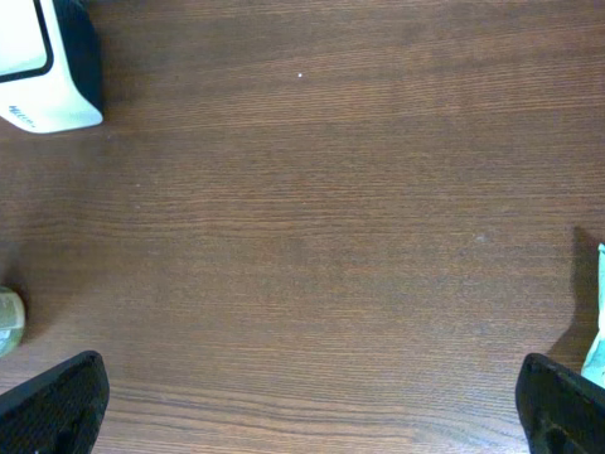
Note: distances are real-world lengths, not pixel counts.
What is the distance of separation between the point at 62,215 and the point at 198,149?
153mm

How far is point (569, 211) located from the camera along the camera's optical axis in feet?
1.085

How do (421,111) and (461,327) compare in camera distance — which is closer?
(461,327)

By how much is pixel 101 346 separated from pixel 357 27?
1.257 feet

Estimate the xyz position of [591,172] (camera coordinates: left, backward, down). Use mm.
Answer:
(-239, -332, -45)

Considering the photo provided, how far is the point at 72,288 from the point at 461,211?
0.368 metres

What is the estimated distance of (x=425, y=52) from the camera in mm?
368

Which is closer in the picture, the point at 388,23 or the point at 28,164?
the point at 388,23

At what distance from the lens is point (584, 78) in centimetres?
34.2

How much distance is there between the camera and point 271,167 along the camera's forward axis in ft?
1.240

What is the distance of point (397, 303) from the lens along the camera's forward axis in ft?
1.128

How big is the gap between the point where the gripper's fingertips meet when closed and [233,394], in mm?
291

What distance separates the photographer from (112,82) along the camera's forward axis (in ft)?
1.370

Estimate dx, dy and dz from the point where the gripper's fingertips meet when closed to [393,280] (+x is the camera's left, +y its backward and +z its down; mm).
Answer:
(-77, -252, 11)

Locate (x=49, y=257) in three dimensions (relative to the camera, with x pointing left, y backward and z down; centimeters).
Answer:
(24.9, -40.4, 3.0)

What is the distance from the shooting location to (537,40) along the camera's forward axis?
35.2cm

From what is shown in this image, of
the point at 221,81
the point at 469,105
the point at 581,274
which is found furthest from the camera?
the point at 221,81

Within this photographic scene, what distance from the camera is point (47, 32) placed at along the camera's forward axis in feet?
1.123

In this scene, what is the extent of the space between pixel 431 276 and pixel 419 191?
0.074 metres

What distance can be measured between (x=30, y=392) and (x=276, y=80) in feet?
1.175

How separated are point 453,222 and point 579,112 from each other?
14.1cm

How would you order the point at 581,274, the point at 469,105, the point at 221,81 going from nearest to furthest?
1. the point at 581,274
2. the point at 469,105
3. the point at 221,81

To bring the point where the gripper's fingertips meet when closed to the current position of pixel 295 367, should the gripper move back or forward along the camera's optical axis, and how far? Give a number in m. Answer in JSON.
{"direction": "forward", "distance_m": 0.256}

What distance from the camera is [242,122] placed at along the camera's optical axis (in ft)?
1.274

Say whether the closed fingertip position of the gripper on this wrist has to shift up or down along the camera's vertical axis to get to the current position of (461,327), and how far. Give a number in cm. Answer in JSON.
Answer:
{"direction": "down", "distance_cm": 4.8}

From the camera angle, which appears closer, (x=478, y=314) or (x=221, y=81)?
(x=478, y=314)

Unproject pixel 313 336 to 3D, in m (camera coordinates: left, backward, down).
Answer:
(-0.009, -0.352, 0.094)
